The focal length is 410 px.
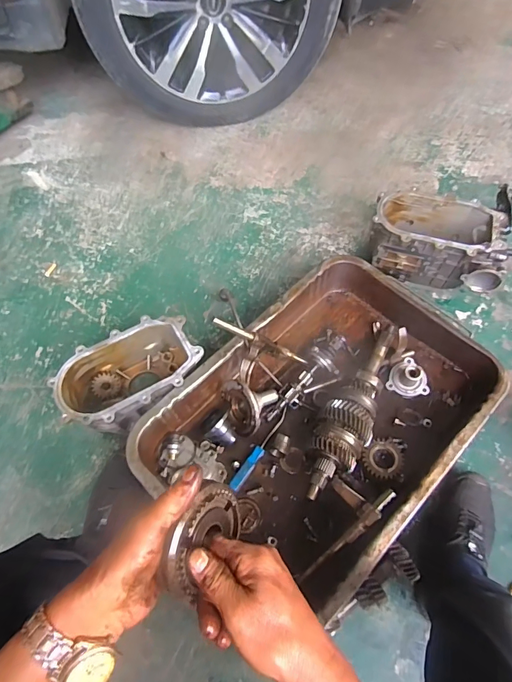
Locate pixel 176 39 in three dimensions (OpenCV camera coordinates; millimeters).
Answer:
(-207, -789, 1063)

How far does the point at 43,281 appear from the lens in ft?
3.292

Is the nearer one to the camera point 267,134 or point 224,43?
point 224,43

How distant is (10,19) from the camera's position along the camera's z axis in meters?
0.975

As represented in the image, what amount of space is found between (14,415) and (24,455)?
0.093 metres

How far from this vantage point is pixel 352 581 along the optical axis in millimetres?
607

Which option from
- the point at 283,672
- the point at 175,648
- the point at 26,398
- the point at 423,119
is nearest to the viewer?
the point at 283,672

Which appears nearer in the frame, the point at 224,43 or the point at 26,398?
the point at 26,398

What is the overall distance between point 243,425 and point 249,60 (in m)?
0.996

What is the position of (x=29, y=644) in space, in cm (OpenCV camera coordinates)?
(-15.3, 20.5, 27.4)

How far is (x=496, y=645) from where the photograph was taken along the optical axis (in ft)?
1.393

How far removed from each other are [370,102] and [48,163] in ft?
3.344

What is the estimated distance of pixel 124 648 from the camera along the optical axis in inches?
25.73

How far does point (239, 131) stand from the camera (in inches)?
48.87

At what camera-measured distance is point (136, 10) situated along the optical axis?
0.989m

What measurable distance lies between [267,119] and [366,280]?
27.23 inches

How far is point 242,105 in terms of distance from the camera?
1.210 meters

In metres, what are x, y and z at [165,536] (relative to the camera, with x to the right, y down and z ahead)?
(-0.069, 0.149, 0.308)

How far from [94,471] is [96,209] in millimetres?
711

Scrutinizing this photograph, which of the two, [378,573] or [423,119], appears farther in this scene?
[423,119]

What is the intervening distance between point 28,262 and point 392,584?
42.21 inches

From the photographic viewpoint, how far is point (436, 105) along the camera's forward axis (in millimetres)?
1266

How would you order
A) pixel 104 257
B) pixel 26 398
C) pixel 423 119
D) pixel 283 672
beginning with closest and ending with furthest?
pixel 283 672 < pixel 26 398 < pixel 104 257 < pixel 423 119
